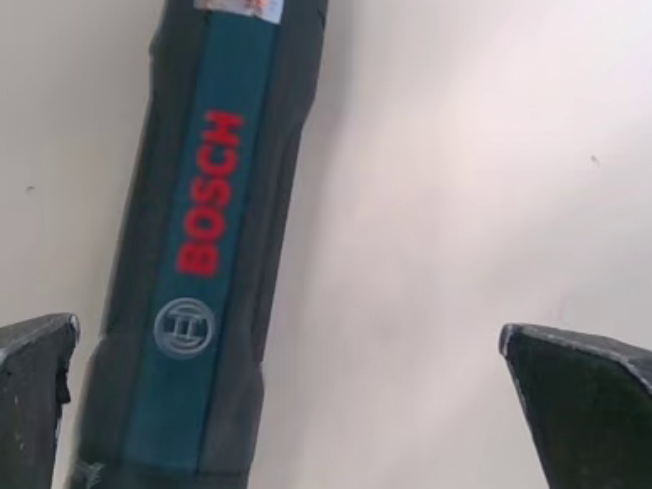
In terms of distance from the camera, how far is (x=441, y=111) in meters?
0.17

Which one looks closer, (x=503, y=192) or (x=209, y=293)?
(x=209, y=293)

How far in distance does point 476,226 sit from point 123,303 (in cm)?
8.7

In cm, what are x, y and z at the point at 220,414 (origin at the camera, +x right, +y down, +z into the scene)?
(-2.0, 3.3, 12.6)

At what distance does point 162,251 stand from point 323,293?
47mm

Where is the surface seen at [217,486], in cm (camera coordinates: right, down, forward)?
(-2.1, 4.7, 12.5)

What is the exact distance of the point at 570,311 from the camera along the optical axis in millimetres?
163

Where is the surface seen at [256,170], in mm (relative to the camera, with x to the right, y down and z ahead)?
(-14, -15, 136)

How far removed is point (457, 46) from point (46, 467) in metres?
0.14

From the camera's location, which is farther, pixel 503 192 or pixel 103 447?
pixel 503 192

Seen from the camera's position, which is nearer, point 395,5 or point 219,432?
point 219,432

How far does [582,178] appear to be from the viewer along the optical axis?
169 mm

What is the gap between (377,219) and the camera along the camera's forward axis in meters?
0.17

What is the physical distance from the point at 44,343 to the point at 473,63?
0.13 m

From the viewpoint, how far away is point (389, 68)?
0.567 feet

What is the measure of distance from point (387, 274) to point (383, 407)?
3.2 centimetres

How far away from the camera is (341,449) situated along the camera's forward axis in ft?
0.50

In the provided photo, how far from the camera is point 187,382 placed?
0.12 m

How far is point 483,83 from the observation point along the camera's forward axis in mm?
173

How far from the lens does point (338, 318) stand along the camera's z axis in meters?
0.16

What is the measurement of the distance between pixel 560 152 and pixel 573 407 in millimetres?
96
